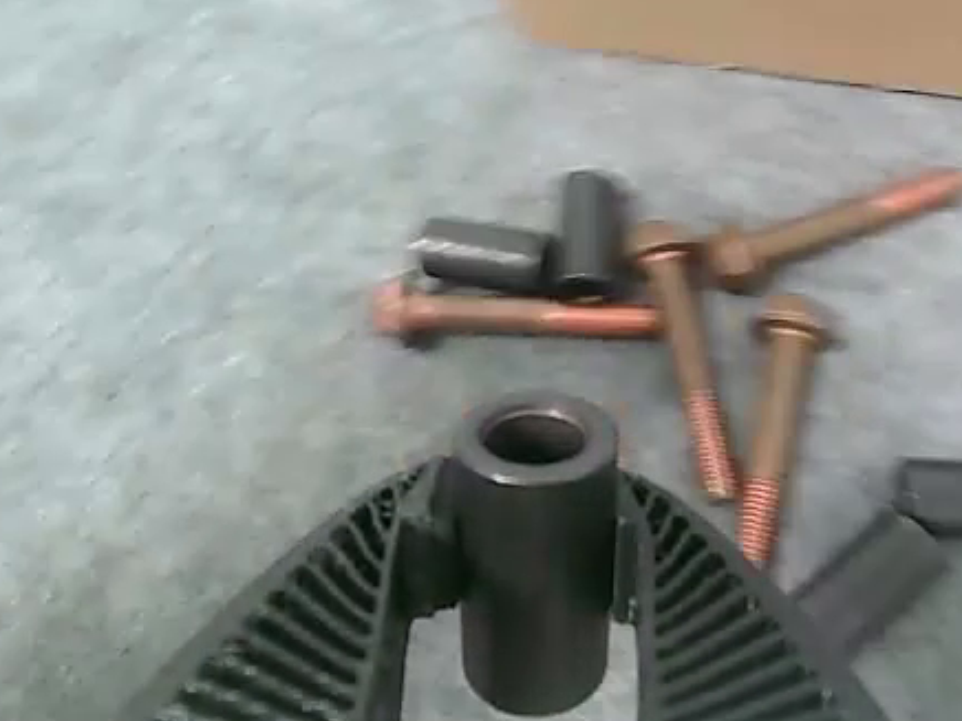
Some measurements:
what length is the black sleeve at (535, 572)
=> Approximately 0.043 m.
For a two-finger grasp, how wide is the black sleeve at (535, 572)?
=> Approximately 0.019 m.
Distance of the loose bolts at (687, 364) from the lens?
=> Approximately 0.250 m.
